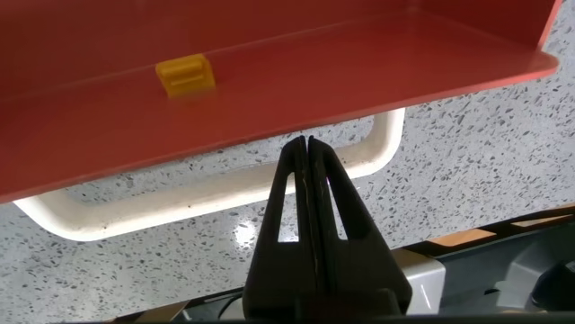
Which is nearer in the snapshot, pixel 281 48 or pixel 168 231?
pixel 281 48

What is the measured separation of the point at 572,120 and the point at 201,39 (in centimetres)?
22.4

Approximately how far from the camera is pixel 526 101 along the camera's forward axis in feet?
0.537

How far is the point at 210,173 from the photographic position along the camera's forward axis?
0.153 m

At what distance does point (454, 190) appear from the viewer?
198 millimetres

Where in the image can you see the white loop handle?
(180, 202)

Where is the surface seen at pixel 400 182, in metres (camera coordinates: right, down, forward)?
(0.075, 0.013, 0.184)

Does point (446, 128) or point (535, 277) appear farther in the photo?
point (535, 277)

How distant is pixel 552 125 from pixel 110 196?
26.2 centimetres

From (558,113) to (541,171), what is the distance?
0.049 m

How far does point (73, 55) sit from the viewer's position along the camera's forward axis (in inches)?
4.35

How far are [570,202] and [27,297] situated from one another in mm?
404

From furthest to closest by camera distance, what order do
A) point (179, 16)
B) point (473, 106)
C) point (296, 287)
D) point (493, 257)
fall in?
1. point (493, 257)
2. point (473, 106)
3. point (179, 16)
4. point (296, 287)

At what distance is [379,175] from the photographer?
0.177 m

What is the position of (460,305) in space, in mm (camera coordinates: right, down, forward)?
(219, 177, 352)

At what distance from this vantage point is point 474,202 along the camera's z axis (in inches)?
8.28

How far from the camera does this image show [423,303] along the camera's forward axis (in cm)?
33.2

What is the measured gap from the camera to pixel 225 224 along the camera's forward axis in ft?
0.583
